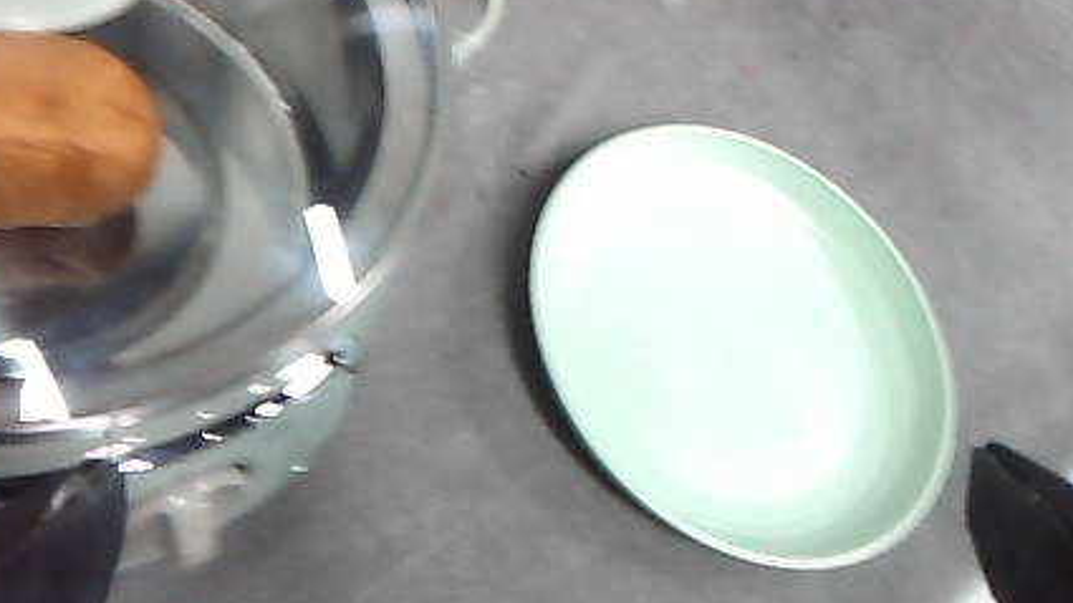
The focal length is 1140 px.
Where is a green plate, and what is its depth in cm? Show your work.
Pixel: (741, 334)
Endpoints: (567, 172), (917, 521)
Apparent size = sqrt((917 - 567)^2 + (521 - 172)^2) = 494 px
Physical size: about 20.5 cm
Distance = focal length * physical size / apparent size = 1140 * 20.5 / 494 = 47.3 cm
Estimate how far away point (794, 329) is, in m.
0.527
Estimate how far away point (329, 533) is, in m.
0.401
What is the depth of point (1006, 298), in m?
0.597
